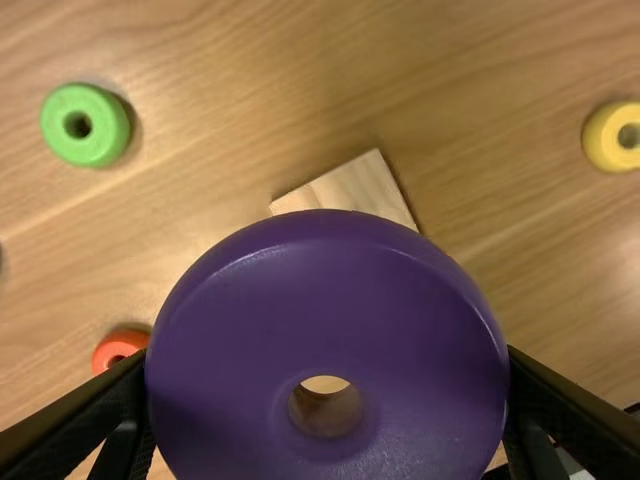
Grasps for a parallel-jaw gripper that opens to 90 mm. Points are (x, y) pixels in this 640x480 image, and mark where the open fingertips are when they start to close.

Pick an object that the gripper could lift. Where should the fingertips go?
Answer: [[87, 182], [99, 71]]

